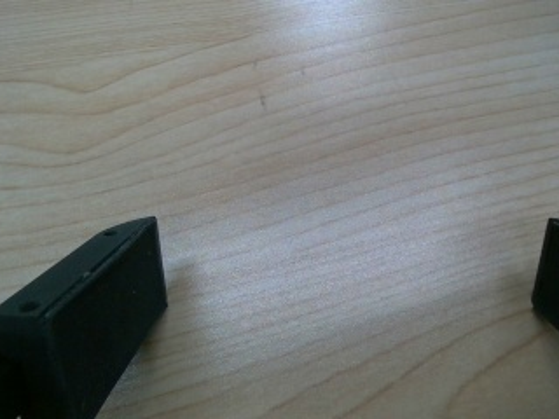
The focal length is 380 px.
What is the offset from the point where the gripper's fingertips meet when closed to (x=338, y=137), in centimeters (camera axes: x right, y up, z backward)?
(0.9, 2.5, -4.5)

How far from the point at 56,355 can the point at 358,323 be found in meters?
0.09

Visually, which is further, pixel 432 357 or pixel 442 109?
pixel 442 109

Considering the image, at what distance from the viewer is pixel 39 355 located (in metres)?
0.06

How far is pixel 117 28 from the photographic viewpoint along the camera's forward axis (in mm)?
183

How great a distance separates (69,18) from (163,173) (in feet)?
0.33

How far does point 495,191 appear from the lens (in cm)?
13.8

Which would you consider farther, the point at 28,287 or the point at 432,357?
the point at 432,357

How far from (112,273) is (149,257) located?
0.01m

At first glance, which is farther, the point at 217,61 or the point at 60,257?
the point at 217,61

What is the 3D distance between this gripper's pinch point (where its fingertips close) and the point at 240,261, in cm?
4.5

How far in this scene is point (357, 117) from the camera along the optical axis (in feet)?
0.51

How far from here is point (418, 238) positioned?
5.22 inches

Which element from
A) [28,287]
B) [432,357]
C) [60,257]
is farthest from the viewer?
[60,257]

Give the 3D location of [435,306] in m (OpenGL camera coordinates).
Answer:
(0.053, -0.033, -0.124)

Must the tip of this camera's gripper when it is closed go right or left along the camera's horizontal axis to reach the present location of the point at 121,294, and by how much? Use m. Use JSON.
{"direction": "left", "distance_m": 0.048}

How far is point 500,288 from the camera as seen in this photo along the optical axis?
0.12 m

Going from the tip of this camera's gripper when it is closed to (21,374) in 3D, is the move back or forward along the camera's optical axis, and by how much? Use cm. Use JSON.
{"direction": "back", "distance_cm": 4.1}

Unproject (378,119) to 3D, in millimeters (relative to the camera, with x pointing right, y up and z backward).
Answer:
(41, 37, -154)

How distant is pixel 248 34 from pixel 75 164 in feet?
0.31

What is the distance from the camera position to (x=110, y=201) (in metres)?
0.14

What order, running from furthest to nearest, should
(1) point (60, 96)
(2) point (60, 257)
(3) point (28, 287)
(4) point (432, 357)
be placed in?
(1) point (60, 96) → (2) point (60, 257) → (4) point (432, 357) → (3) point (28, 287)

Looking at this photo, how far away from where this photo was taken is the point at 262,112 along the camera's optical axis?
15.9cm

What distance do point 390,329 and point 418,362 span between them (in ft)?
0.04

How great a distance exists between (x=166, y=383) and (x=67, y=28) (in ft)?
0.53

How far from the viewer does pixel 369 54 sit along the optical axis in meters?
0.17

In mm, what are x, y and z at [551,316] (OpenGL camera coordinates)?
(68, -27, -88)
